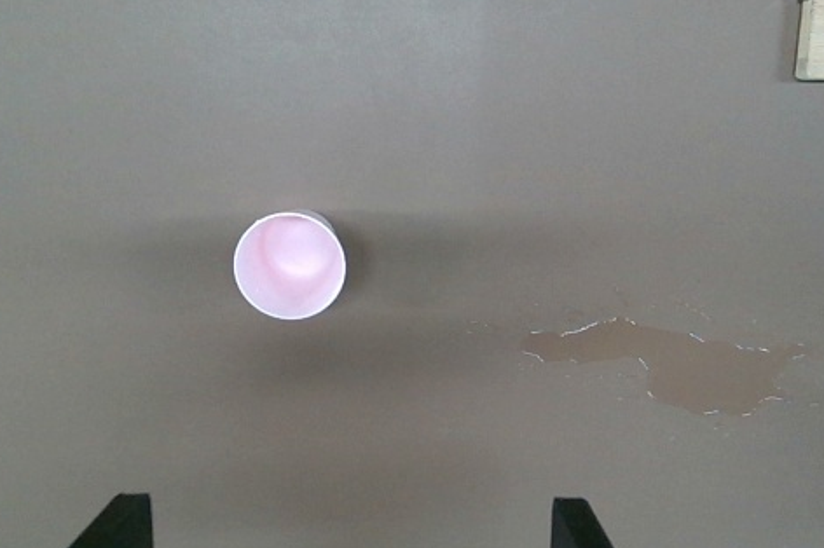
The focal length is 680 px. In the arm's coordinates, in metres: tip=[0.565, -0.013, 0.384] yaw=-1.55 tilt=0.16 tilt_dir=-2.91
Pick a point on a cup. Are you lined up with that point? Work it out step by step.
Cup: at (292, 267)
Going straight down, the gripper lands at: (368, 215)
Offset right in the image ≈ -0.062 m
Offset up in the image ≈ -0.039 m
Image right, in the arm's axes = (cos(yaw), sin(yaw)) = (cos(-1.55), sin(-1.55)) = (0.021, -1.000)
Image up, in the arm's axes = (-sin(yaw), cos(yaw)) = (1.000, 0.021)
Move = offset right × image right + offset up × image up = -0.062 × (0.021, -1.000) + (-0.039) × (1.000, 0.021) = (-0.040, 0.061) m
Target = tip + move = (0.565, -0.013) + (-0.040, 0.061) = (0.525, 0.048) m
Length of the move = √((-0.040)² + 0.061²) = 0.073 m
Lined up (within 0.02 m)? 0.073 ≥ 0.02, so no
